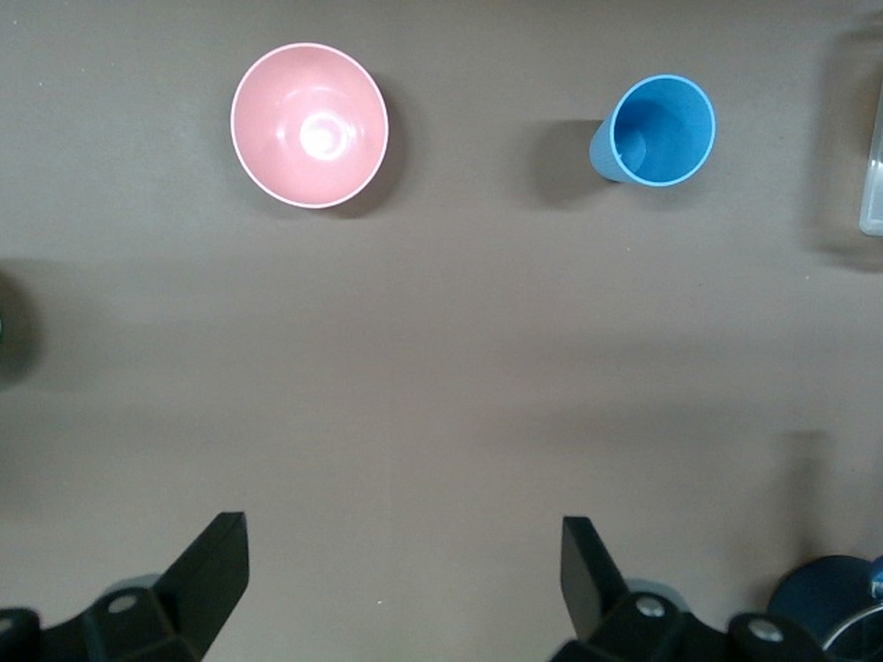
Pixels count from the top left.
Figure out the distance from the fingertips to the pink bowl at (308, 117). Tell me briefly.
Answer: Right now, the pink bowl at (308, 117) is 437 millimetres from the gripper tips.
